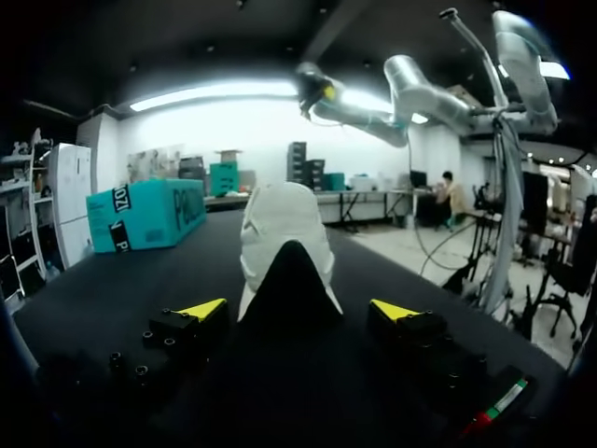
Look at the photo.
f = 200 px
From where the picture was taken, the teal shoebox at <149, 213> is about 14 inches away.
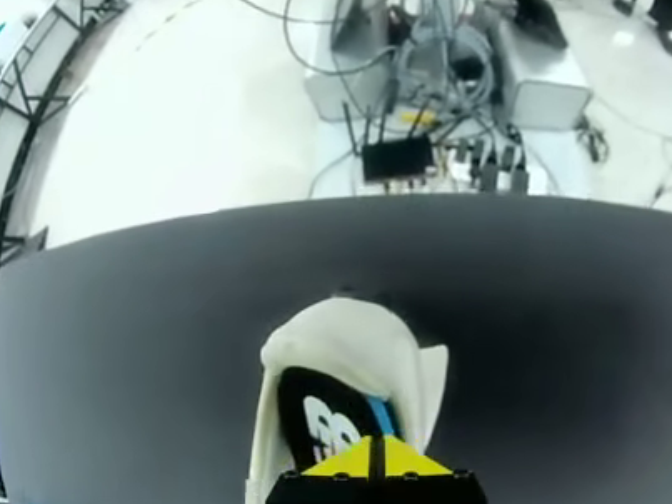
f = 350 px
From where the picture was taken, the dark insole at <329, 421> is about 5 inches away.
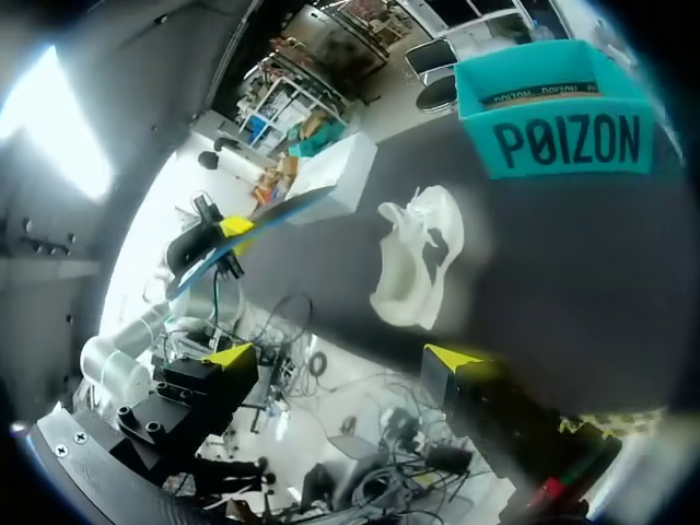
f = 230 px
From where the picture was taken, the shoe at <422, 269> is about 13 inches away.
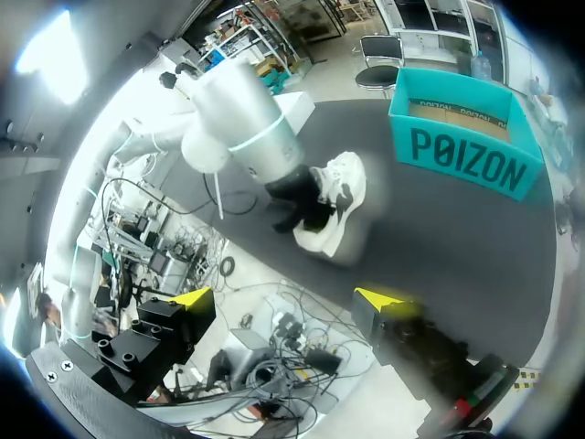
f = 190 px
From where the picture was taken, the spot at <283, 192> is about 13 inches away.
